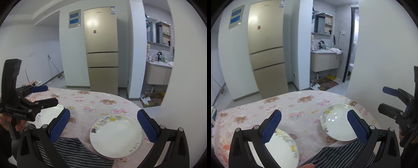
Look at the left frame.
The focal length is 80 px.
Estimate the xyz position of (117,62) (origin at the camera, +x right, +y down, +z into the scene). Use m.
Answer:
(0.230, -0.376, 1.224)

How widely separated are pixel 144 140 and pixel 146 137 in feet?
0.064

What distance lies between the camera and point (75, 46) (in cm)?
166.7

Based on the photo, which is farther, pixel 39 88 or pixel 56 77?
pixel 56 77

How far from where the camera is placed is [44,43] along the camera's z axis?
2.120 m

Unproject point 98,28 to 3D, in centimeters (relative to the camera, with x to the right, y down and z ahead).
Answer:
(-6.7, -89.9, 99.6)

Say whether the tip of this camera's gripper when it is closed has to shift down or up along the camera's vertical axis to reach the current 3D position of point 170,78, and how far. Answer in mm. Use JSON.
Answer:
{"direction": "up", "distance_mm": 77}

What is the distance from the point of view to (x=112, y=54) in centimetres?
117.1

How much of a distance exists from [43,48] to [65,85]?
185.0 centimetres

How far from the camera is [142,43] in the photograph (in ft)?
3.453

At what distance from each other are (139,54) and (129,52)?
17.21 inches

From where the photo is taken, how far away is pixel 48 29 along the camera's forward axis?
6.846 feet

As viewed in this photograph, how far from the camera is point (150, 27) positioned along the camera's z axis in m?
1.150

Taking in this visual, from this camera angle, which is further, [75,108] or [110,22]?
[110,22]

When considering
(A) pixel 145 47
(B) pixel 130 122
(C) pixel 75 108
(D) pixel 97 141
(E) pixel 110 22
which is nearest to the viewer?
(D) pixel 97 141

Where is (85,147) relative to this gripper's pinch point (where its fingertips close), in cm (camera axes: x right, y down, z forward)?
(-6.1, 17.8, 8.5)

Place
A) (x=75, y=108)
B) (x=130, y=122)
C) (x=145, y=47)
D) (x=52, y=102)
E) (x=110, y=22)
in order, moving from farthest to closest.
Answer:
1. (x=145, y=47)
2. (x=110, y=22)
3. (x=75, y=108)
4. (x=130, y=122)
5. (x=52, y=102)

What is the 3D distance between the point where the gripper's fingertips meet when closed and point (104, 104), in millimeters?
344

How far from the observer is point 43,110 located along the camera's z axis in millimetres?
355

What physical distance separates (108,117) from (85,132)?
125 millimetres

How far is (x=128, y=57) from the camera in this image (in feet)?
5.236

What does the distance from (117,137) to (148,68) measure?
139.5cm

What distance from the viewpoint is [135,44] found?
3.580 ft

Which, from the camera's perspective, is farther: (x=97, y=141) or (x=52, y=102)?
(x=97, y=141)

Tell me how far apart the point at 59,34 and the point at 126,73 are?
2.038 meters

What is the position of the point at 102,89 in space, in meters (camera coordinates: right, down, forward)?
(-0.006, 0.070, 1.500)

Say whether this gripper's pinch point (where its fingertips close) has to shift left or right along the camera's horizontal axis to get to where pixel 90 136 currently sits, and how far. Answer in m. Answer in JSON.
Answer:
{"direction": "left", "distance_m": 0.046}
